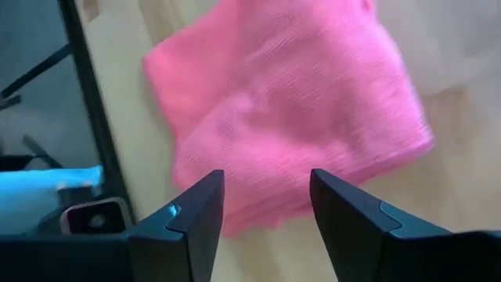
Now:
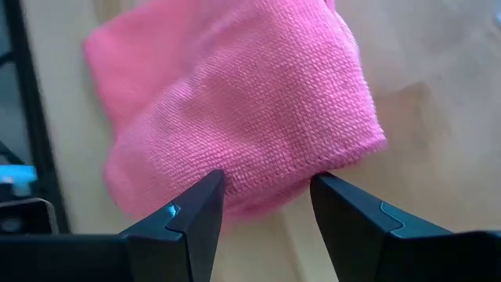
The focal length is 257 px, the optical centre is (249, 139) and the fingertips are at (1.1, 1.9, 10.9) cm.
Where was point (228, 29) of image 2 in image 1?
[282, 47]
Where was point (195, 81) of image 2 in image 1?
[254, 93]
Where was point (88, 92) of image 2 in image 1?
[147, 105]
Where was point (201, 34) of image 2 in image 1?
[254, 51]
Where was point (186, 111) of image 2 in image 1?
[247, 120]
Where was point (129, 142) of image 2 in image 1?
[192, 149]
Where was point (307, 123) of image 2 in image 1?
[363, 129]
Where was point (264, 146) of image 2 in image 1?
[323, 150]
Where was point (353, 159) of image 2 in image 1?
[405, 160]
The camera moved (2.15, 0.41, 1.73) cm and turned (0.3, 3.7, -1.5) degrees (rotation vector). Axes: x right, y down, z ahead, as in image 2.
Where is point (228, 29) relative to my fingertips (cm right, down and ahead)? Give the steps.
Match in image 1: (282, 47)
Lens distortion: small
With the camera's turn undone = (282, 47) rotated by (-0.3, -3.7, 1.5) degrees = (268, 50)
Disparity in x = 268 - 228 = 40 px
Pixels from centre = 268 - 249 = 19 px
Depth = (focal length · move right - pixels from centre · move ahead) / disparity = (257 · 2.15 - 19 · 1.73) / 40 = (552.55 - 32.87) / 40 = 519.68 / 40 = 13.0 cm
Right of the camera = (x - centre x) · depth / focal length = (228 - 249) · 13.0 / 257 = -1.1 cm
Down from the camera = (y - centre y) · depth / focal length = (29 - 139) · 13.0 / 257 = -5.6 cm
From the fingertips = (right, down, depth) - fingertips = (-1.1, -5.6, 13.0) - (1.1, 1.9, 10.9) = (-2.2, -7.5, 2.1) cm
If I closed now, would that point be between the fingertips? no
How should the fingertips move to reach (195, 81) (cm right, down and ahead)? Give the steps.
Match in image 1: (254, 93)
Lens distortion: small
With the camera's turn undone = (254, 93) rotated by (-0.3, -3.7, 1.5) degrees = (239, 94)
Disparity in x = 239 - 195 = 44 px
Pixels from centre = 239 - 249 = -10 px
Depth = (focal length · move right - pixels from centre · move ahead) / disparity = (257 · 2.15 - (-10) · 1.73) / 44 = (552.55 - (-17.3)) / 44 = 569.85 / 44 = 13.0 cm
Right of the camera = (x - centre x) · depth / focal length = (195 - 249) · 13.0 / 257 = -2.7 cm
Down from the camera = (y - centre y) · depth / focal length = (81 - 139) · 13.0 / 257 = -2.9 cm
From the fingertips = (right, down, depth) - fingertips = (-2.7, -2.9, 13.0) - (1.1, 1.9, 10.9) = (-3.8, -4.8, 2.1) cm
If I closed now, would that point be between the fingertips? no
